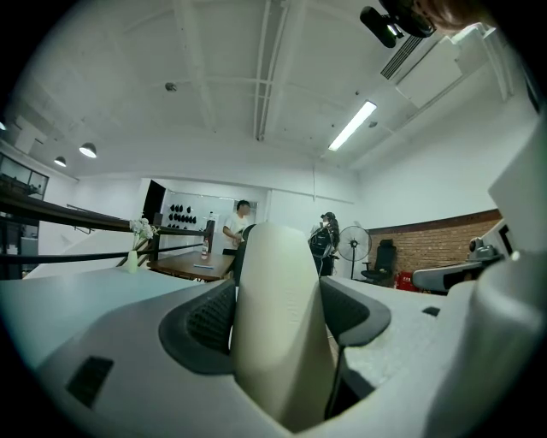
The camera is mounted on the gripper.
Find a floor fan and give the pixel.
(355,244)
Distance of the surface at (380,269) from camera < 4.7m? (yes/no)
Yes.
